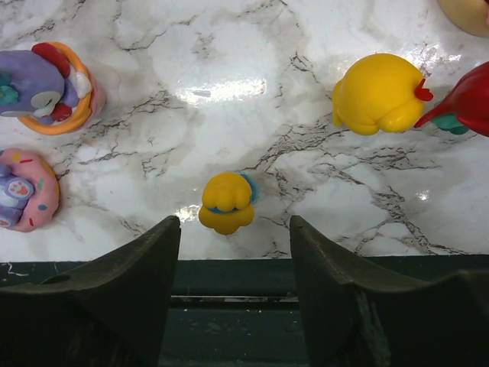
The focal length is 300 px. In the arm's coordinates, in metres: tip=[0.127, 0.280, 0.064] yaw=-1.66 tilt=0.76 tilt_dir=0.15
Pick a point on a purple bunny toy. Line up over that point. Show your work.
Purple bunny toy: pixel (16, 189)
Spot straight below the gripper: (237, 221)
Offset right in the image ≈ -0.156 m
Offset up in the image ≈ 0.012 m
Image right, in the arm's axes = (cos(yaw), sin(yaw)) = (cos(-1.66), sin(-1.66)) = (-0.089, -0.996)
Image up, in the arm's axes = (-sin(yaw), cos(yaw)) = (0.996, -0.089)
Move = offset right · image right + offset up · image up = -0.156 · (-0.089, -0.996) + 0.012 · (0.996, -0.089) = (0.026, 0.154) m
New position = tip + move = (0.127, 0.280) + (0.026, 0.154) = (0.153, 0.434) m
Distance to move = √(0.026² + 0.154²) = 0.156 m
Lined up before the move (within 0.02 m)? 0.156 ≥ 0.02, so no
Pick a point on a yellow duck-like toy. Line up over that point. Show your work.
Yellow duck-like toy: pixel (380, 95)
Spot straight below the gripper: (237, 221)
Offset right in the image ≈ 0.065 m
Offset up in the image ≈ 0.059 m
Image right, in the arm's axes = (cos(yaw), sin(yaw)) = (cos(-1.66), sin(-1.66)) = (-0.089, -0.996)
Image up, in the arm's axes = (-sin(yaw), cos(yaw)) = (0.996, -0.089)
Move = offset right · image right + offset up · image up = 0.065 · (-0.089, -0.996) + 0.059 · (0.996, -0.089) = (0.053, -0.070) m
New position = tip + move = (0.127, 0.280) + (0.053, -0.070) = (0.180, 0.210) m
Distance to move = √(0.053² + (-0.070)²) = 0.088 m
Lined up before the move (within 0.02 m)? 0.088 ≥ 0.02, so no
